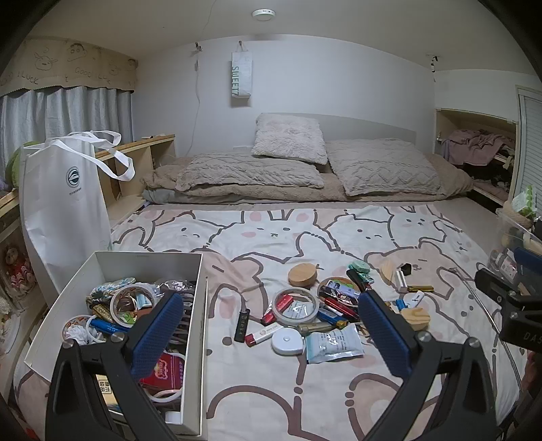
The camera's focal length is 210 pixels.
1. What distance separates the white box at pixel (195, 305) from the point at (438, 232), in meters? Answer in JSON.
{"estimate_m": 0.854}
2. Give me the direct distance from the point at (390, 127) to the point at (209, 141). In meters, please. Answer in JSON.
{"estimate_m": 1.247}
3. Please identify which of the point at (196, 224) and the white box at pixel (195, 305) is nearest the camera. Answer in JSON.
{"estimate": "white box at pixel (195, 305)"}
